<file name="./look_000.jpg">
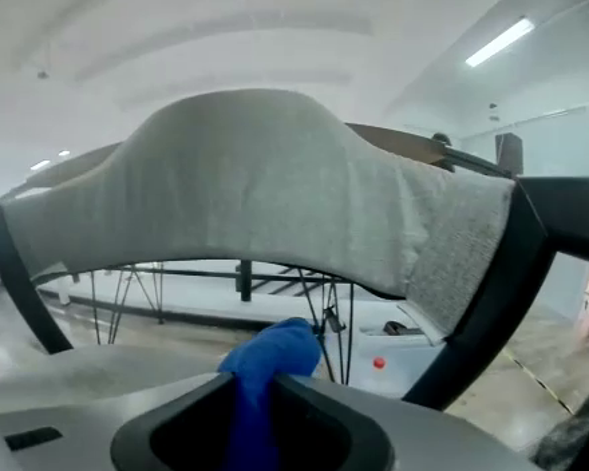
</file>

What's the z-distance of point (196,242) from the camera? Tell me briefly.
0.260 metres.
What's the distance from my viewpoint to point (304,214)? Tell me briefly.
I'd say 0.243 metres.
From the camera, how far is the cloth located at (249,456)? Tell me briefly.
Somewhere near 0.065 metres.
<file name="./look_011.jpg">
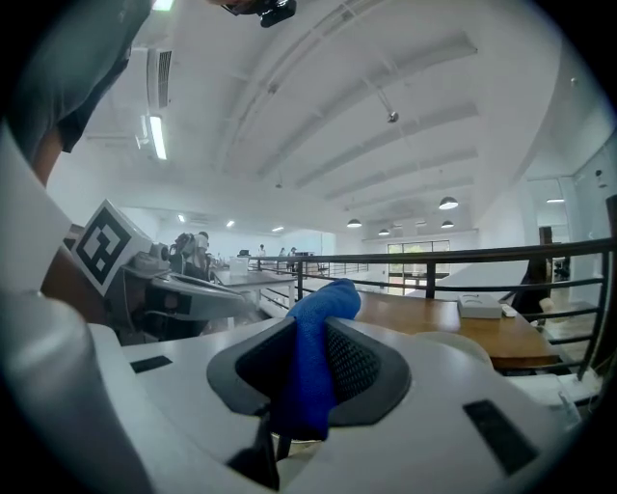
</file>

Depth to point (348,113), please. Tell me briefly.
Maybe 2.098 metres.
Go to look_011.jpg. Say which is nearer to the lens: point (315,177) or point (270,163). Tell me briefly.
Point (270,163) is the nearer one.
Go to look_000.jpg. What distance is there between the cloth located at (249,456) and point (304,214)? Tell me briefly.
It comes to 0.226 metres.
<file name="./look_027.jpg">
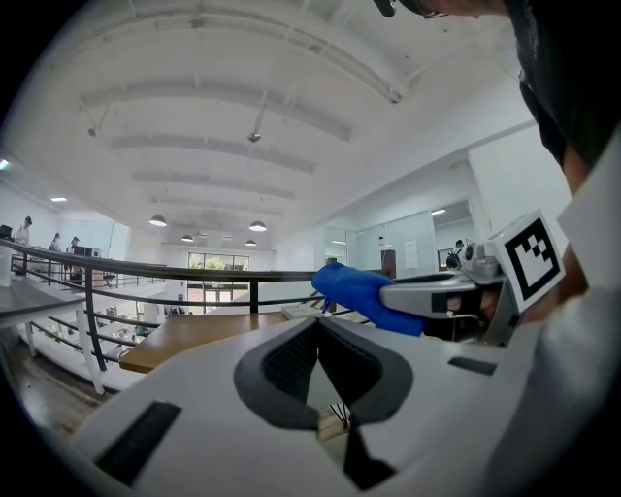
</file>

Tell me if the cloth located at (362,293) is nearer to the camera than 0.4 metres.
yes
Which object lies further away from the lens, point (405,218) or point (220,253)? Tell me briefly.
Point (220,253) is the more distant one.
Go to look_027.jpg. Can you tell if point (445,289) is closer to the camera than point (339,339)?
no
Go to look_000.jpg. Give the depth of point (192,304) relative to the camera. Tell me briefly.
I'd estimate 0.974 metres.
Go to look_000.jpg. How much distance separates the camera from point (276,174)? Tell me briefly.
I'd estimate 0.257 metres.
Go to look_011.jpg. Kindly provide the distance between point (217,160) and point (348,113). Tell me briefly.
I get 3.104 metres.
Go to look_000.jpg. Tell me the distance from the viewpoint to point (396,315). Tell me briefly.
The depth is 0.994 metres.
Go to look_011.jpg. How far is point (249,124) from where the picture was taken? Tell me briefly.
Roughly 2.087 metres.
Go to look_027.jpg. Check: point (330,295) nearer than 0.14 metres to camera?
no
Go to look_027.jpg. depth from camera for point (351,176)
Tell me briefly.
About 2.441 metres from the camera.
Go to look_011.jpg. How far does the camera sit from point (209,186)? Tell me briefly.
Looks like 3.299 metres.
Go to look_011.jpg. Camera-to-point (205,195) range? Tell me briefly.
Somewhere near 3.278 metres.
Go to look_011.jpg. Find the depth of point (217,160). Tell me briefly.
About 2.937 metres.
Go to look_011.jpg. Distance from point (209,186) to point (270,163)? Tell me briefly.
Close to 1.743 metres.
